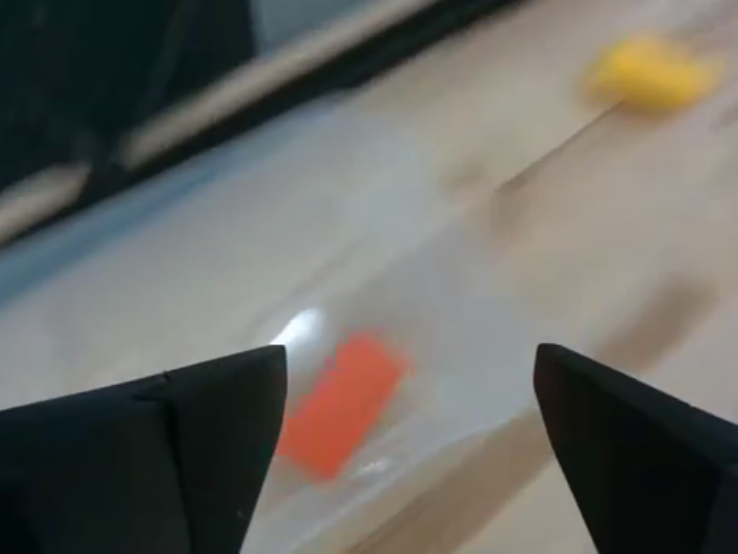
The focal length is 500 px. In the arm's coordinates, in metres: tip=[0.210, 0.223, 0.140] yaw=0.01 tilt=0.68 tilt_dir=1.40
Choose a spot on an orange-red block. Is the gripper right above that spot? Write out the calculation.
Orange-red block: pixel (345, 403)
Going straight down, the gripper lands at: (353, 409)
Error right in the picture ≈ -0.004 m
Error up in the picture ≈ 0.002 m
Picture right, in the arm's axes = (cos(yaw), sin(yaw)) = (cos(0.01), sin(0.01)) = (1.000, 0.010)
Picture up, in the arm's axes = (-sin(yaw), cos(yaw)) = (-0.010, 1.000)
Move = error right × picture right + error up × picture up = -0.004 × (1.000, 0.010) + 0.002 × (-0.010, 1.000) = (-0.004, 0.002) m
Goal = tip + move = (0.210, 0.223) + (-0.004, 0.002) = (0.206, 0.225) m
Distance to move = √((-0.004)² + 0.002²) = 0.004 m
Lined up (within 0.02 m)? 0.004 < 0.02, so yes
